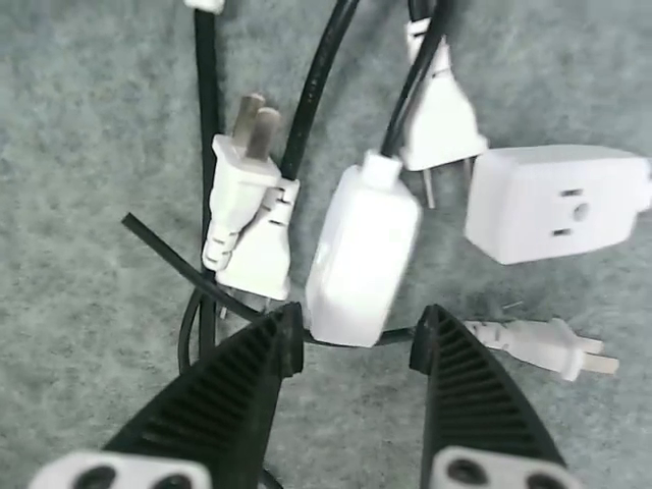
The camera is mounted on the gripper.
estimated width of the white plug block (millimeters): 28
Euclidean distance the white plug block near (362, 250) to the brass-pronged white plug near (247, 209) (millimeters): 35
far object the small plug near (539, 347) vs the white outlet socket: small plug
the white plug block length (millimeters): 58
